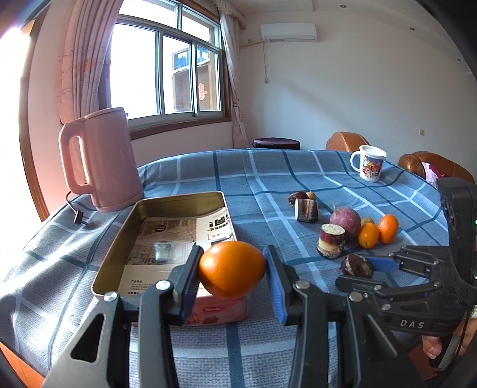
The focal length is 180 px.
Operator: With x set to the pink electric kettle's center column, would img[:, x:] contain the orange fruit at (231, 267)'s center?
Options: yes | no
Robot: yes
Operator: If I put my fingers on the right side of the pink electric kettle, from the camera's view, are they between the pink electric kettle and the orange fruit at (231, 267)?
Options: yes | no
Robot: yes
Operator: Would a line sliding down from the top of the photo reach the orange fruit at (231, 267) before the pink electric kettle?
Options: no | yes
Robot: no
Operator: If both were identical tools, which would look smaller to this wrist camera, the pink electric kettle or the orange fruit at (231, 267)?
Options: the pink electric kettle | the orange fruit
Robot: the pink electric kettle
